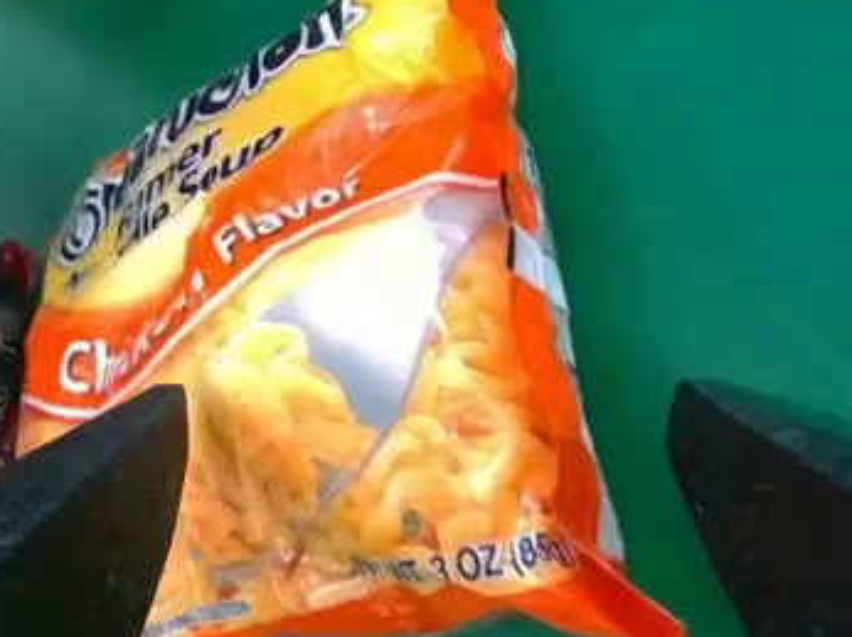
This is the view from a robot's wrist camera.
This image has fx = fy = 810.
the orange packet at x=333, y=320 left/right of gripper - left
